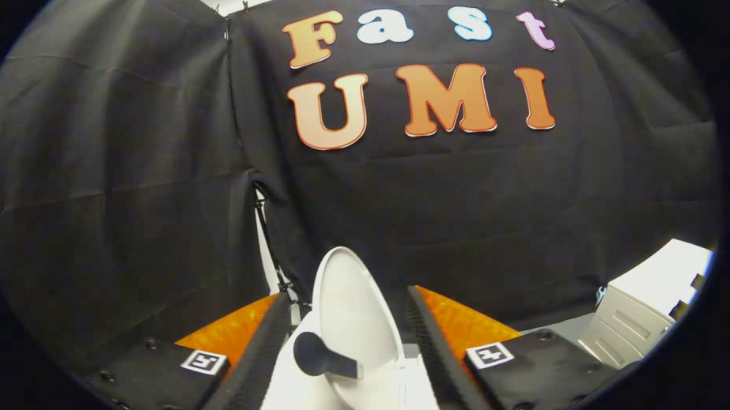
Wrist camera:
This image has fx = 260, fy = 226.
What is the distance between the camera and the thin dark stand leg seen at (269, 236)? 130.5 centimeters
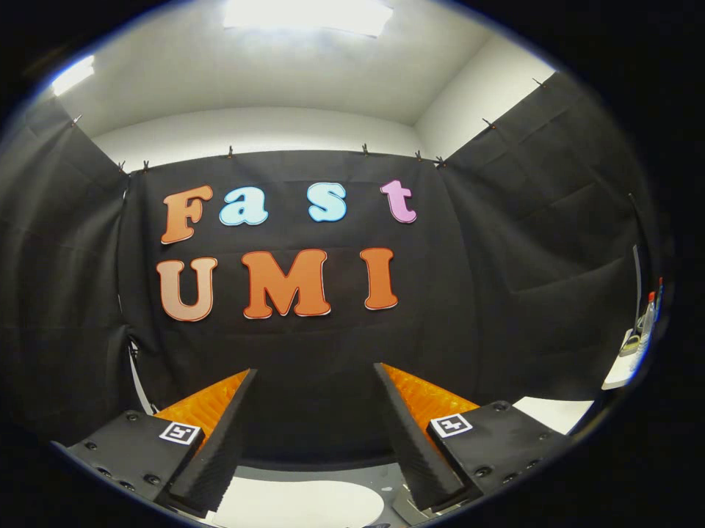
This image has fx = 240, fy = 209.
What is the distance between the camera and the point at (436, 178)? 148.4 centimeters
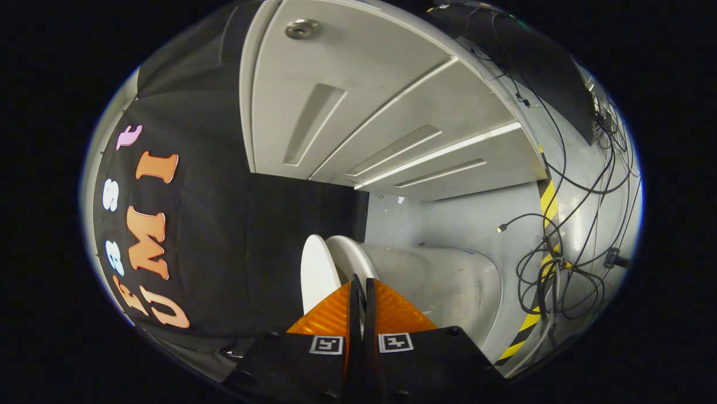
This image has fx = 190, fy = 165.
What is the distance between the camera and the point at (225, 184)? 75.4 centimeters
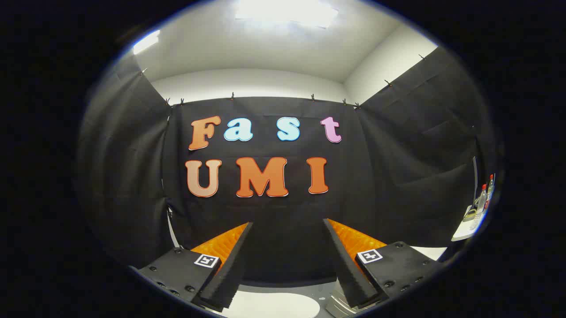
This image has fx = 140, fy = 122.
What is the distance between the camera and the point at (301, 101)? 136.4 centimeters
